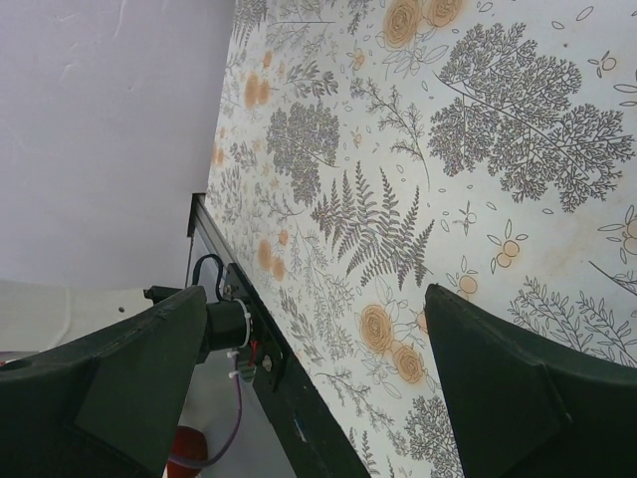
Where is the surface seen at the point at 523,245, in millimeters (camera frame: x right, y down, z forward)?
(113, 1, 215)

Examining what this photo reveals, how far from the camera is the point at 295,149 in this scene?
42.3cm

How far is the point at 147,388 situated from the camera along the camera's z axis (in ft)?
0.32

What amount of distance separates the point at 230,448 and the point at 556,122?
0.64 metres

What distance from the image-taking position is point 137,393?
3.64 inches

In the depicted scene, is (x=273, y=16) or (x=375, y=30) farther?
(x=273, y=16)

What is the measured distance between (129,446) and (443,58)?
0.27m

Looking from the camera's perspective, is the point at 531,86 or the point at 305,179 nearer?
the point at 531,86

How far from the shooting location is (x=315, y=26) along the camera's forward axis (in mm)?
386

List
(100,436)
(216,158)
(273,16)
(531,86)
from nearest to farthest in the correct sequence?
1. (100,436)
2. (531,86)
3. (273,16)
4. (216,158)

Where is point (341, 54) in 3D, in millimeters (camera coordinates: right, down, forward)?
(21, -170, 349)

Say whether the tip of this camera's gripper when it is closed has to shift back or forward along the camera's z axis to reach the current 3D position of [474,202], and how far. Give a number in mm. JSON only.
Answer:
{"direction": "forward", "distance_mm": 91}

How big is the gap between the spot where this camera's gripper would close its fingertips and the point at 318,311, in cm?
24.7

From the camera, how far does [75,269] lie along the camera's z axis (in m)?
0.70

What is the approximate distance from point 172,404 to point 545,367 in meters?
0.10

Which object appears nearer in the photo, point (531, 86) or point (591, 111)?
point (591, 111)

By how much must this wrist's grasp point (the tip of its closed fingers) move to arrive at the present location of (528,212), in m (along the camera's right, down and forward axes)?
(0.116, -0.036, 0.063)

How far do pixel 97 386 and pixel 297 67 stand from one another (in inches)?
15.88

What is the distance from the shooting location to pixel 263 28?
48.5cm

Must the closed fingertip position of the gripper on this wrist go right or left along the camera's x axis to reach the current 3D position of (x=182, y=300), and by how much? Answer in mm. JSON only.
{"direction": "left", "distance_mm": 42}

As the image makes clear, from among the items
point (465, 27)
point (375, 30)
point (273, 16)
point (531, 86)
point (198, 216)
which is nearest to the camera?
point (531, 86)

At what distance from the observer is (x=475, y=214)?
23.9 cm

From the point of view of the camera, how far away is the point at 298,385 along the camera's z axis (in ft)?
1.43

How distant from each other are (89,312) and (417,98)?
354mm

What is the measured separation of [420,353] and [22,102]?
61.1cm

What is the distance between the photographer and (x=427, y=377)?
275 mm

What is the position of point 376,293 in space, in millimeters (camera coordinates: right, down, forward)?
(47, 40, 317)
